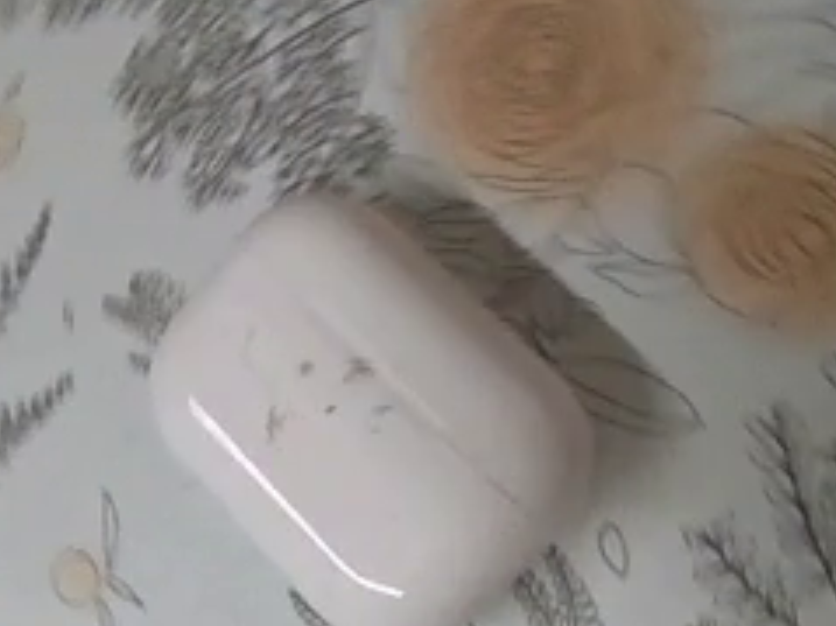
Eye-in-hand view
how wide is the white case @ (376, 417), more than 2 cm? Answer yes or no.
Yes.

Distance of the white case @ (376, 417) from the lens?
The camera is 6.9 in from the white case @ (376, 417).

